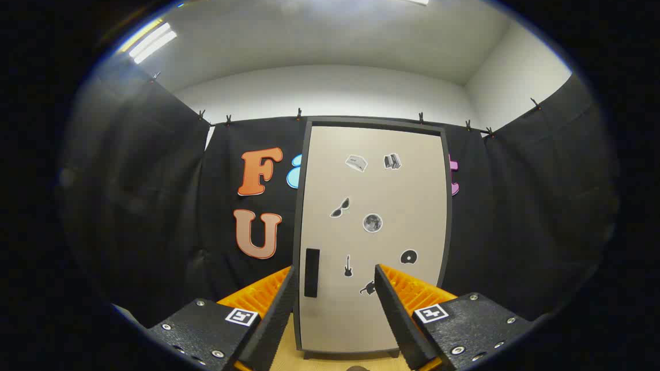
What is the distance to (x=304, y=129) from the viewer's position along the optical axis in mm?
1025

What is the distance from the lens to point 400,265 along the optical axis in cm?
35.0

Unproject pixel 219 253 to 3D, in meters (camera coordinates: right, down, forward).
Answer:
(-0.607, 0.417, 0.841)

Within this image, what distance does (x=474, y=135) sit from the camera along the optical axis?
0.919 m

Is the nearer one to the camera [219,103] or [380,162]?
[380,162]

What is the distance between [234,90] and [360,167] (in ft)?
5.925

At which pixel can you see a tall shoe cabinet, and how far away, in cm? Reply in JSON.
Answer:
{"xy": [373, 193], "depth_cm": 39.6}

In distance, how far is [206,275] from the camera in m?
0.762

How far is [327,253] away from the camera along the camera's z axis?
37.5 centimetres

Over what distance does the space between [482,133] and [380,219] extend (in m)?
1.189

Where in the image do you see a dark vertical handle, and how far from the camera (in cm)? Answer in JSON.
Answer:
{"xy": [312, 272], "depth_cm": 36.1}

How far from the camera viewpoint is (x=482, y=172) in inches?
33.43

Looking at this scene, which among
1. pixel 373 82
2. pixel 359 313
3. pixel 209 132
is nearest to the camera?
pixel 359 313

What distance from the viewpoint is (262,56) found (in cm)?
139.8

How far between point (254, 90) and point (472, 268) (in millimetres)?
2255

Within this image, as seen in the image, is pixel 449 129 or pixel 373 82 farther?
pixel 373 82

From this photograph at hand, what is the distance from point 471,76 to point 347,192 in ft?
6.939

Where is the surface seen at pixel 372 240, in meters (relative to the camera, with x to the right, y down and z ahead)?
(0.088, 0.131, 0.371)

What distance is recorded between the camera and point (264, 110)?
1.356m
